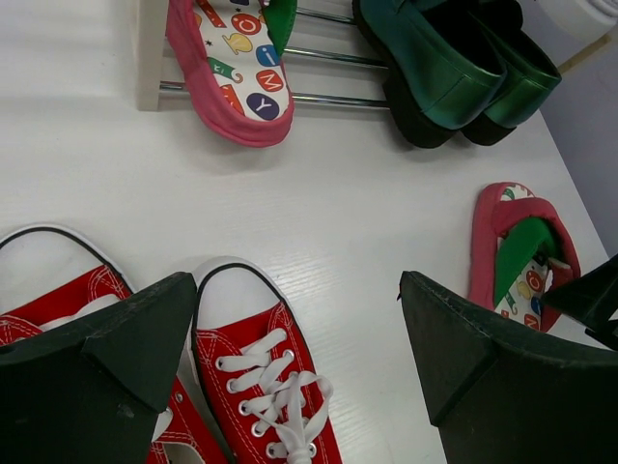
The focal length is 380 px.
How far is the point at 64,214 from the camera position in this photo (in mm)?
281

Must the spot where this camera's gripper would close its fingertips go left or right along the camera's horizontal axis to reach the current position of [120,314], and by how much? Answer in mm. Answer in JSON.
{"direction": "left", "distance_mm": 44}

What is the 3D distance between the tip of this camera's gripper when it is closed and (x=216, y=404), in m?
0.150

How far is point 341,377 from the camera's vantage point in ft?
1.097

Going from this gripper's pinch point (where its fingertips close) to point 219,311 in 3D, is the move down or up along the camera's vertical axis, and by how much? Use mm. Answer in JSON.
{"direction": "down", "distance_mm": 36}

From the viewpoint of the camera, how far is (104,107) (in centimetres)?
31.9

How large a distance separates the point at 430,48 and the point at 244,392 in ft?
1.149

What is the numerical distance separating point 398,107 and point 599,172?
0.411 m

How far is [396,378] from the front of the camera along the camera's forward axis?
1.171ft

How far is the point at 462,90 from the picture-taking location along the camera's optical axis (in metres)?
0.362

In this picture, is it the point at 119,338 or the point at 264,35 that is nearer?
the point at 119,338

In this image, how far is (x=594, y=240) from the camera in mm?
578

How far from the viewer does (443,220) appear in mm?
449

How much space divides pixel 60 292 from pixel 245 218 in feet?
0.514

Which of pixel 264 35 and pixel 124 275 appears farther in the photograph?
pixel 264 35

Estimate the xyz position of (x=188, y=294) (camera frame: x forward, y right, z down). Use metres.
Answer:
(0.144, -0.047, 0.022)

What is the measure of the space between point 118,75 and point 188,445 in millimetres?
305

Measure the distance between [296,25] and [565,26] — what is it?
0.894 ft

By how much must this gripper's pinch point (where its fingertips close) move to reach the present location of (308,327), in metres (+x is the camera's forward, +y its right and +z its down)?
(0.187, 0.003, 0.064)

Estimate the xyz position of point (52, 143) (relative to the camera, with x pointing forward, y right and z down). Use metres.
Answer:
(0.293, -0.203, -0.073)

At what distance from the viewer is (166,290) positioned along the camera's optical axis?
0.122m

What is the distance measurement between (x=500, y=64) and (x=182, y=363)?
15.37 inches

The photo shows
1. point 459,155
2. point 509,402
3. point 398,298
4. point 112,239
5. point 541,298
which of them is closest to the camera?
point 509,402

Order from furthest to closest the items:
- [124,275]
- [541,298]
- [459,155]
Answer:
[459,155], [541,298], [124,275]

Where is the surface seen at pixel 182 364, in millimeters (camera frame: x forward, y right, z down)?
(276, -95, 94)

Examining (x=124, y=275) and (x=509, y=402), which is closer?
(x=509, y=402)

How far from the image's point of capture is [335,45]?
456mm
